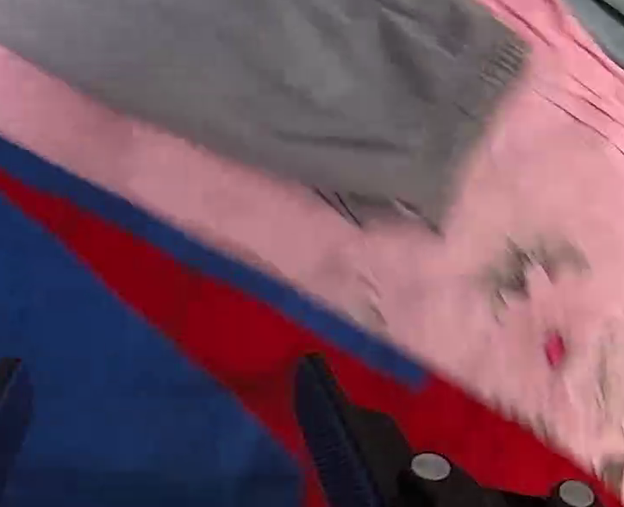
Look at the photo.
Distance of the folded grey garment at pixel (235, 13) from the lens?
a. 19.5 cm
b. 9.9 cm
a
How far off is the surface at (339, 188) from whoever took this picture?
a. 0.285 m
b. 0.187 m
b
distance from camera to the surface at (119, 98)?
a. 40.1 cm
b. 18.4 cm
b
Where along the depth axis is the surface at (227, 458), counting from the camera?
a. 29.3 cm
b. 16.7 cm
b
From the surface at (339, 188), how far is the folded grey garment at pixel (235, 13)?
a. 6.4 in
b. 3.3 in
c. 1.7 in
b
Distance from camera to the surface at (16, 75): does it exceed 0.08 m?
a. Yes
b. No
a
